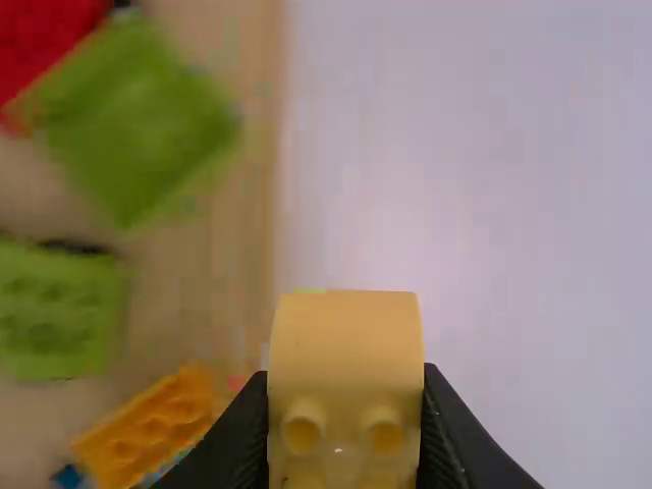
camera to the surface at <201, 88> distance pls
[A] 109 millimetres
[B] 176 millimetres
[B]
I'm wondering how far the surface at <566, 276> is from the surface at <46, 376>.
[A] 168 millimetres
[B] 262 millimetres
[B]
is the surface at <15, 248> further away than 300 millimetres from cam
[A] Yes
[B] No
[B]
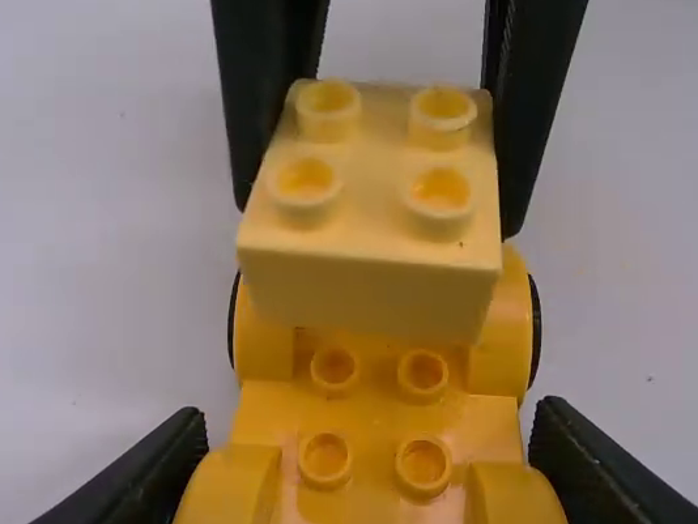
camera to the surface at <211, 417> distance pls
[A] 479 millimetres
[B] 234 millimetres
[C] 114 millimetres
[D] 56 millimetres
[C]
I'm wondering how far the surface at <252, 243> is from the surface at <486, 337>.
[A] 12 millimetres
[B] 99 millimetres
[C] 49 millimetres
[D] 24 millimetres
[C]
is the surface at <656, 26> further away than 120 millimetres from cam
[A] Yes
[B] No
[A]
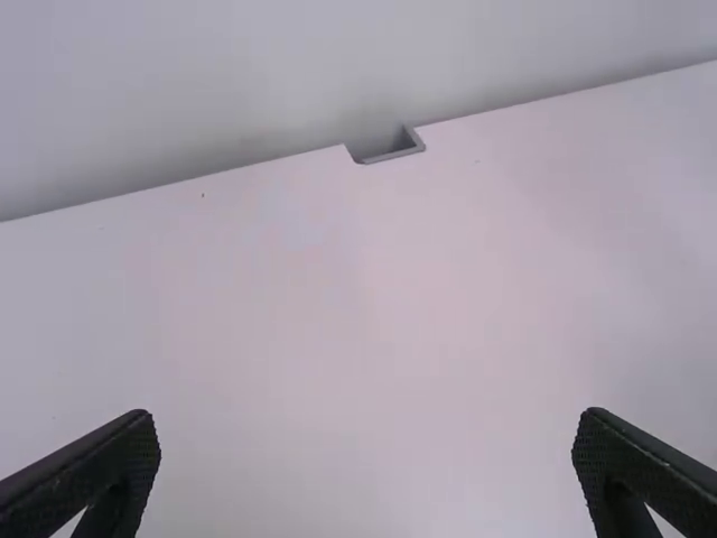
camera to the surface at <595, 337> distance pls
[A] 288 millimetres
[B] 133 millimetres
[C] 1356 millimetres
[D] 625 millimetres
[A]
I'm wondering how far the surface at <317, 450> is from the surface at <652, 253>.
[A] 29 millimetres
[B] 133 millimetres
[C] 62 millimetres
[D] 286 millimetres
[D]
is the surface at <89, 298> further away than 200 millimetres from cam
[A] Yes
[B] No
[A]
